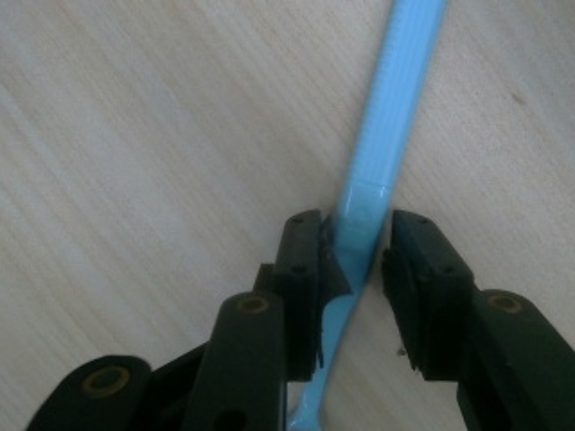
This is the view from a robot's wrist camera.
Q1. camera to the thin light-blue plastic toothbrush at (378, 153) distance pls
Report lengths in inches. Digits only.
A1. 3.8

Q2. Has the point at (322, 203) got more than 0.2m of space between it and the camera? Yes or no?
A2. no

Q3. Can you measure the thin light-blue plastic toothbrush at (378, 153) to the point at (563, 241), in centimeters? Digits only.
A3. 5.7

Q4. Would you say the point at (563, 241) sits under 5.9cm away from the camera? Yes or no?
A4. no

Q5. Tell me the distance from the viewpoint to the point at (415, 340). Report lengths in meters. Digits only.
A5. 0.072

